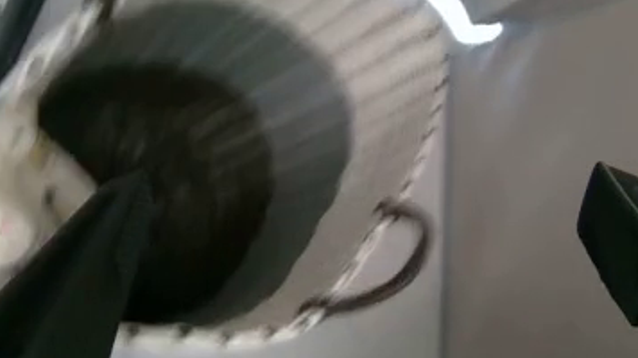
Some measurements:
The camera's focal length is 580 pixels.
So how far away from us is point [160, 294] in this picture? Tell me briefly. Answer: I'd estimate 838 millimeters.
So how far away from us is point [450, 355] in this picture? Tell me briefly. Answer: I'd estimate 1092 millimeters.
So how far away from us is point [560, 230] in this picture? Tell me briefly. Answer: I'd estimate 1024 millimeters.
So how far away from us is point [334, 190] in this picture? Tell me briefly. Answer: I'd estimate 705 millimeters.
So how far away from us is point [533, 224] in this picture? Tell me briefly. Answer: I'd estimate 1066 millimeters.
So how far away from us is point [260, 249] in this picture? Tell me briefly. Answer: I'd estimate 780 millimeters.
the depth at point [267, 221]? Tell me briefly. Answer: Close to 812 millimeters.
